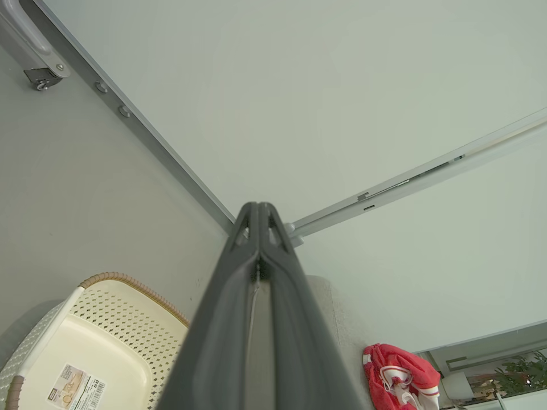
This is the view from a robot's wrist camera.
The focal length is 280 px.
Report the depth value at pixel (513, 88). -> about 68.7 cm
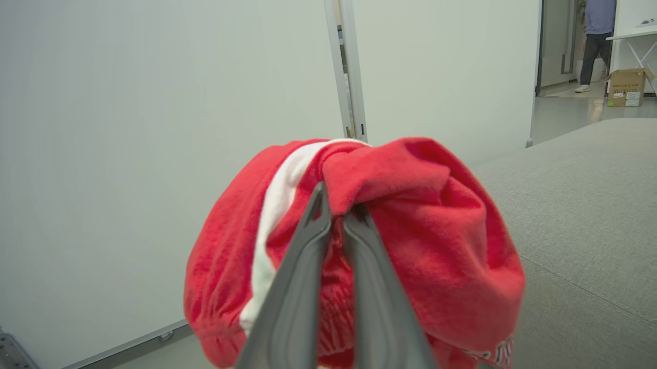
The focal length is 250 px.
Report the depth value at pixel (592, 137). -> about 73.7 cm
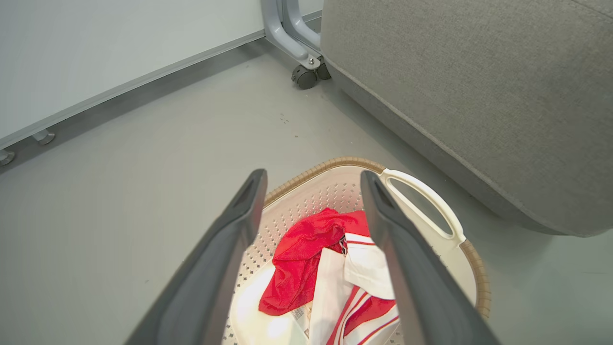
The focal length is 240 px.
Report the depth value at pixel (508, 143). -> about 28.4 cm
